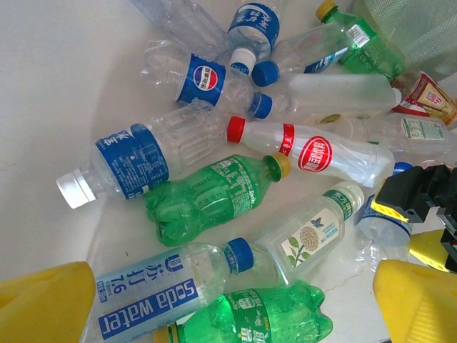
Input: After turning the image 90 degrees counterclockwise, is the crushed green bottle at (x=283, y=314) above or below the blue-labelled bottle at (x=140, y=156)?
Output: above
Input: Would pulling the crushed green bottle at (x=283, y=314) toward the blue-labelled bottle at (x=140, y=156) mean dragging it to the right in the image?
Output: no
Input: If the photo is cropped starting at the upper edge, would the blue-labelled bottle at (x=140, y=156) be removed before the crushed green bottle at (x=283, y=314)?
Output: yes
